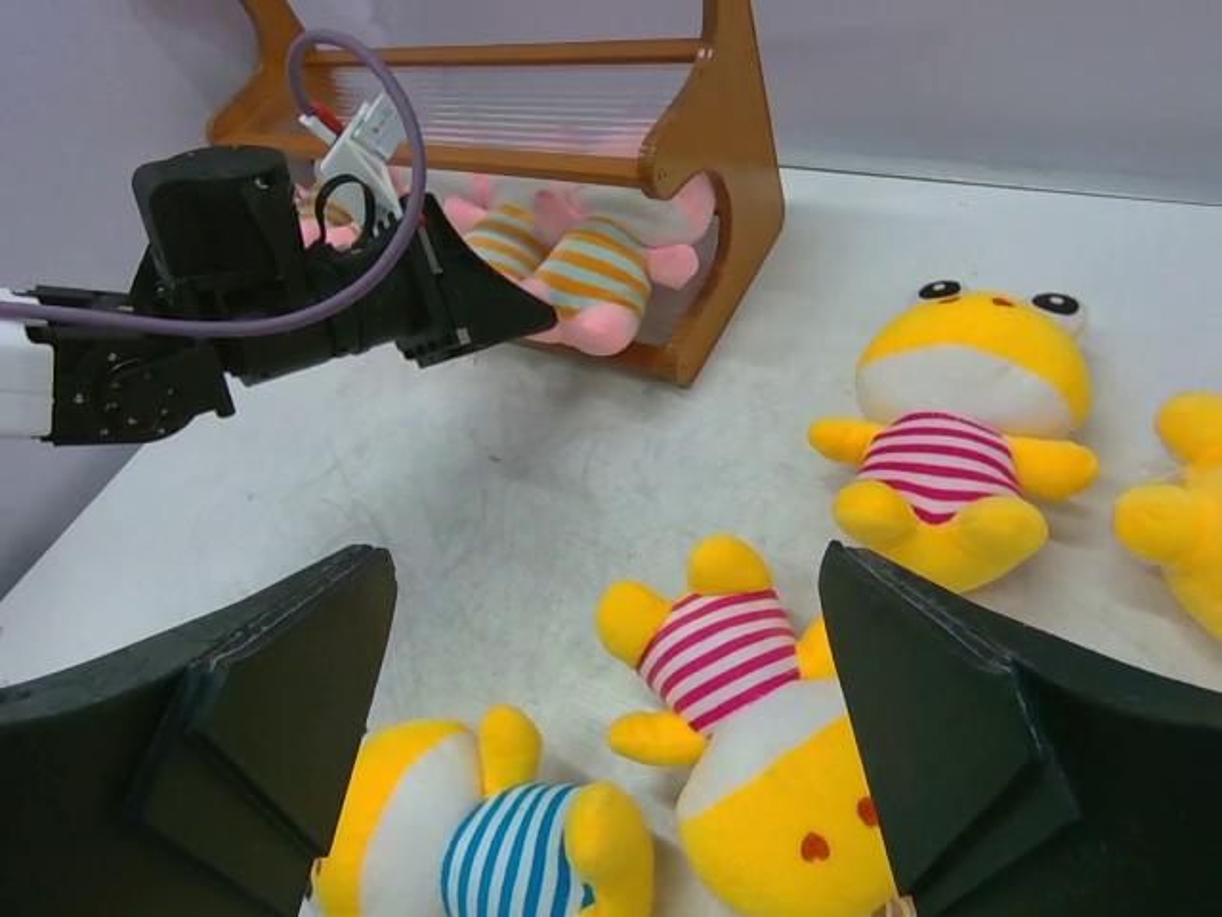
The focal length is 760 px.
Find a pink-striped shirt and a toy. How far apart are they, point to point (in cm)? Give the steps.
Pink-striped shirt: at (722, 650), depth ≈ 36.2 cm
Toy: at (974, 383), depth ≈ 39.0 cm
Difference across the image ≈ 18.9 cm
Depth difference = 39.0 - 36.2 = 2.8 cm
Distance = sqrt(difference across the image^2 + depth difference^2) = sqrt(18.9^2 + 2.8^2) = 19.1 cm
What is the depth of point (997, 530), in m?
0.34
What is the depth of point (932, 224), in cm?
56.5
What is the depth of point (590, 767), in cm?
42.1
